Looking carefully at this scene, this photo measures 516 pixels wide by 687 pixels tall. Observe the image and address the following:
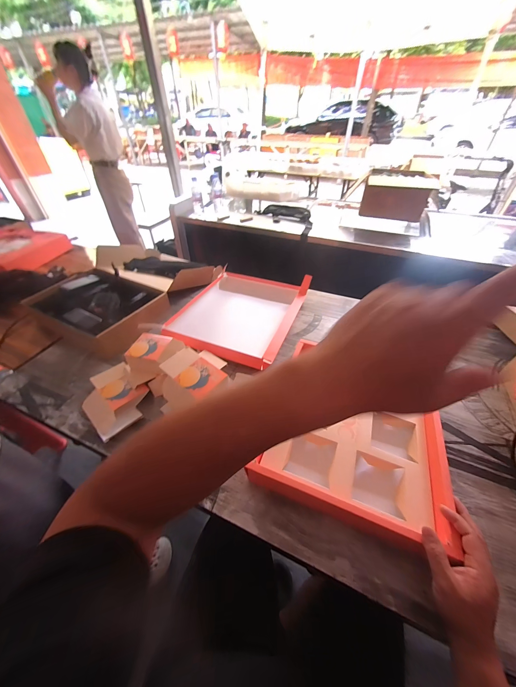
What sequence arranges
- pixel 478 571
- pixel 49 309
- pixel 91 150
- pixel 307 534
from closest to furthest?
pixel 478 571 → pixel 307 534 → pixel 49 309 → pixel 91 150

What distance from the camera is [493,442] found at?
20.45 inches

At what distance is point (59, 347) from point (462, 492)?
3.464 ft

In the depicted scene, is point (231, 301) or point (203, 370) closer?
point (203, 370)

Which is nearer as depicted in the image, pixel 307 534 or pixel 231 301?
pixel 307 534

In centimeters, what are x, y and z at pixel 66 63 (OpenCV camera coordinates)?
(-116.0, -169.4, 148.1)

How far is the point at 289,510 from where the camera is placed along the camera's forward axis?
428 millimetres

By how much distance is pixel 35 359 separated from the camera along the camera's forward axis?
0.708m

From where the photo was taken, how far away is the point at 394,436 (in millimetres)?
524

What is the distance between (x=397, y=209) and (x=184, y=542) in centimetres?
180.3

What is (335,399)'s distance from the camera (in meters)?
0.180

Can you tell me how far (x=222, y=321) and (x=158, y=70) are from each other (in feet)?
7.351

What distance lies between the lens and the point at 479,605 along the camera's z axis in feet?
0.974

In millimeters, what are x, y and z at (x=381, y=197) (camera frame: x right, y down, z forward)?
(638, -756, 1264)

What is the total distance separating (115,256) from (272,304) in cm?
63.7

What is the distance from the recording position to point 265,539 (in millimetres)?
400

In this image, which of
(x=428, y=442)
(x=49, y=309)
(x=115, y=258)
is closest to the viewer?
(x=428, y=442)

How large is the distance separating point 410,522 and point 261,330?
567 mm

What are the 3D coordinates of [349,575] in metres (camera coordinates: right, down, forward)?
(0.137, 0.349, 0.369)

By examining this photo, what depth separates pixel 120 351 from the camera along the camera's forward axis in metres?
0.700

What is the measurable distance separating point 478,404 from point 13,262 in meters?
1.657

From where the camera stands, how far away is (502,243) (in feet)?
5.774

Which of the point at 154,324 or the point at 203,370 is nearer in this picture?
the point at 203,370
